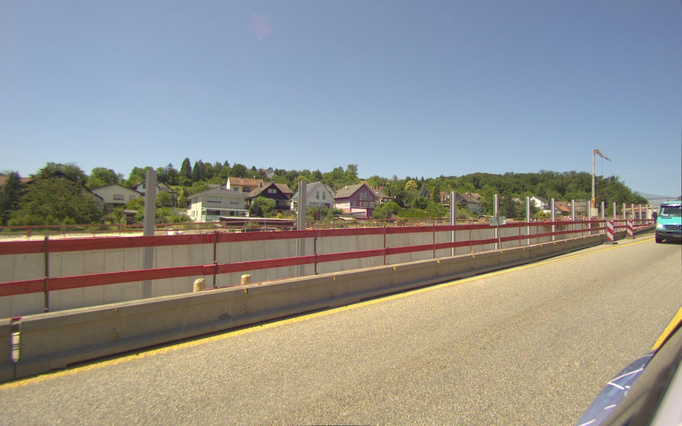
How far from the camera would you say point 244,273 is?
33919 mm

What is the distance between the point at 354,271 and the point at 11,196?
5469 centimetres

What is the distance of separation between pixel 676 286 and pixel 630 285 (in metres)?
0.82

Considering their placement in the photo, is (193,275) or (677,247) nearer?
(677,247)

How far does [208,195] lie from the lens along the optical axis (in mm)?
76921

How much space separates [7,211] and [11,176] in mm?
8576

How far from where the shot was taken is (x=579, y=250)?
1424 cm

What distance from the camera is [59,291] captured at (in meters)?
24.9

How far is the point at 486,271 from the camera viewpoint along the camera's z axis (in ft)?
29.4

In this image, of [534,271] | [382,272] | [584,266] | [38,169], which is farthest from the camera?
[38,169]

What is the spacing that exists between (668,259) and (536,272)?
20.2 feet

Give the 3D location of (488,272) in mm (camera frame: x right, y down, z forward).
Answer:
(3815, 1532, 8820)

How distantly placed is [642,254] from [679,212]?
1091 cm

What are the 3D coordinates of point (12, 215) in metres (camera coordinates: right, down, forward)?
(-42.70, 0.87, 46.57)

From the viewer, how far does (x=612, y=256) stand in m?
12.2

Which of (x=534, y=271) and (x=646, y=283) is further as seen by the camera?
(x=534, y=271)

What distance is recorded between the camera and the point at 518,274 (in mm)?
8583

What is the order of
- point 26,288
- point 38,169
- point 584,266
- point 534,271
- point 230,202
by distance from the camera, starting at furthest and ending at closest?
point 230,202 > point 38,169 > point 26,288 > point 584,266 > point 534,271

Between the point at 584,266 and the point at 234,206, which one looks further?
the point at 234,206

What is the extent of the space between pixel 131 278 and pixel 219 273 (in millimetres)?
7087

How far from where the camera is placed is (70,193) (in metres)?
60.5

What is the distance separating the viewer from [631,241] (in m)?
19.0

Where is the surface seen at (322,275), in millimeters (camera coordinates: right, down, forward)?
(-1543, 7165, 39332)
